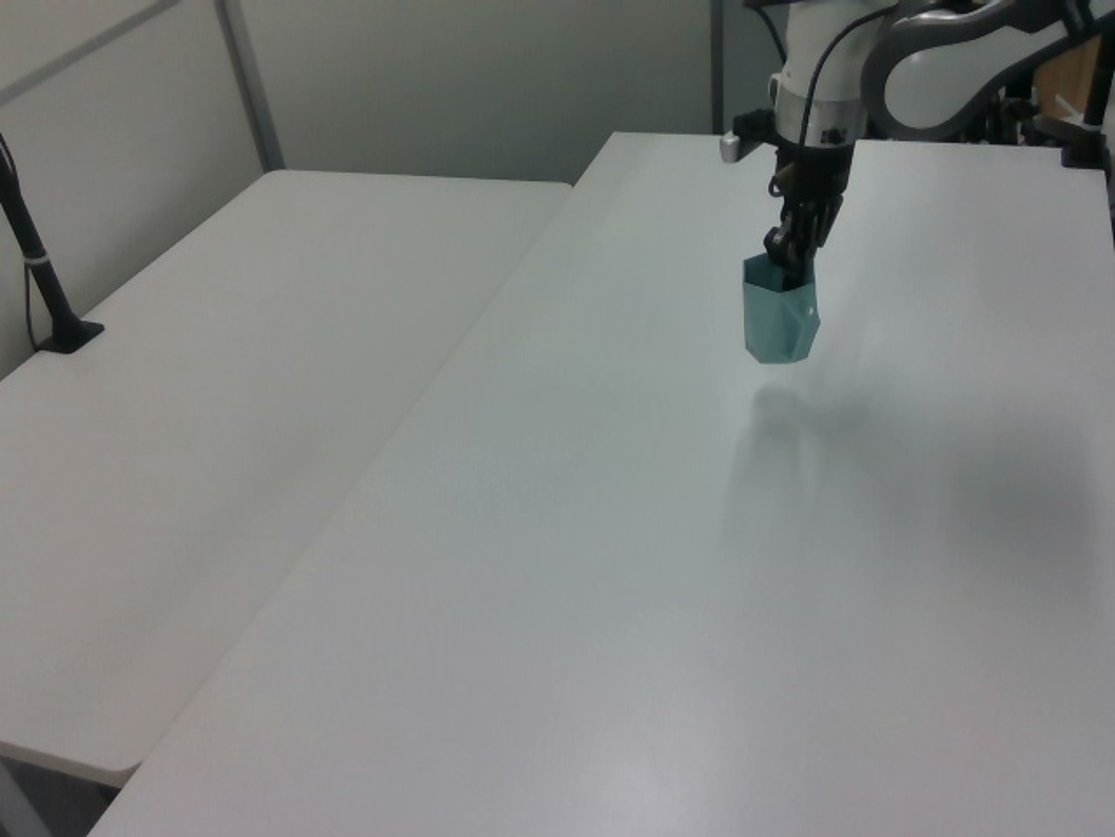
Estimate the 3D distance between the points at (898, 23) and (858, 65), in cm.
6.8
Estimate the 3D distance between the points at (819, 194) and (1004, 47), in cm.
24.6
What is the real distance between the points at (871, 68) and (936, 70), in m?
0.055
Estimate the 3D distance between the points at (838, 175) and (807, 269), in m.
0.133
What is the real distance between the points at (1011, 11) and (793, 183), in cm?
27.3
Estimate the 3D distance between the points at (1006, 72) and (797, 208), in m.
0.258
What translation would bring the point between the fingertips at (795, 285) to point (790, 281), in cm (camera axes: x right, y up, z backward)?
-0.9, 0.2, 1.6
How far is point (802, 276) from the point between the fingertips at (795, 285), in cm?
2.4
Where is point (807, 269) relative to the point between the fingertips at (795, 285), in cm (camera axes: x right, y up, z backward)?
0.9, 1.5, 1.7
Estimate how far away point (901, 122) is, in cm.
90.1
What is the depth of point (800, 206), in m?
1.080
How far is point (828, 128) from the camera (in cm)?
101.2
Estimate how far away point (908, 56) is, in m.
0.873
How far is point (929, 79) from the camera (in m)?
0.871
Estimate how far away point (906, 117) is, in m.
0.895
